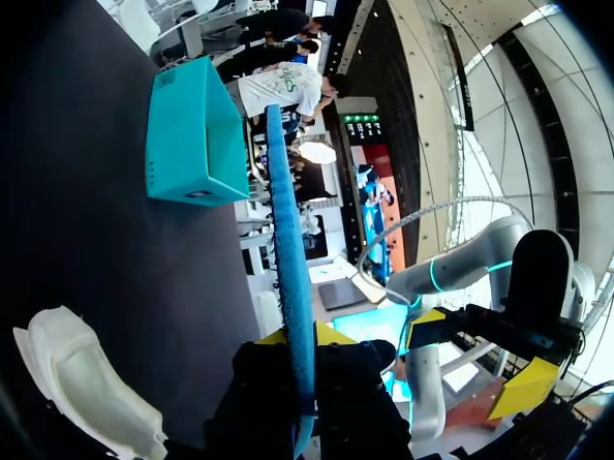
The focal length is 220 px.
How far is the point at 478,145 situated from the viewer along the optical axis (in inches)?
152.80

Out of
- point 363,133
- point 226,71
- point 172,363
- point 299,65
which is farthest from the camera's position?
point 363,133

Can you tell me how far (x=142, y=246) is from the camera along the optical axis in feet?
0.999

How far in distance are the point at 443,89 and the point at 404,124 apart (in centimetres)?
173.4

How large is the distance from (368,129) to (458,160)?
3.095 metres

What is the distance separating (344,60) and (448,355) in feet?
29.263

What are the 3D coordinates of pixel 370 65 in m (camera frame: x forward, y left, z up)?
(5.617, -2.110, 5.567)

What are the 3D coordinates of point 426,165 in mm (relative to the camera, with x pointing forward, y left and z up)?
(5113, -3212, 1758)

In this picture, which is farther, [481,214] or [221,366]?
[481,214]

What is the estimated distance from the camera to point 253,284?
139.94 inches

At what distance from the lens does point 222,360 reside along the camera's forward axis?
20.23 inches

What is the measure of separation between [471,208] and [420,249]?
2022 mm

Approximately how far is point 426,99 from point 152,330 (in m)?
6.407

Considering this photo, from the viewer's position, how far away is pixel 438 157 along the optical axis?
195.28 inches

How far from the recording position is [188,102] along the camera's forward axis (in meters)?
0.325

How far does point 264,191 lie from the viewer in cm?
259.2

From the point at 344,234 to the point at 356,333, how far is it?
5625 mm

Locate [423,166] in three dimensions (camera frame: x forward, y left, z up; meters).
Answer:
(5.204, -3.160, 1.746)

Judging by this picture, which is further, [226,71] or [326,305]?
[326,305]

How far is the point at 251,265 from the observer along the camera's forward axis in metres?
3.495

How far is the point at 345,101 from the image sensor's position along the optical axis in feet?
21.004

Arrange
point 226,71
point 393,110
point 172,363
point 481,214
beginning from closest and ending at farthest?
point 172,363 → point 226,71 → point 481,214 → point 393,110

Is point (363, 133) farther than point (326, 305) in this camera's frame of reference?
Yes
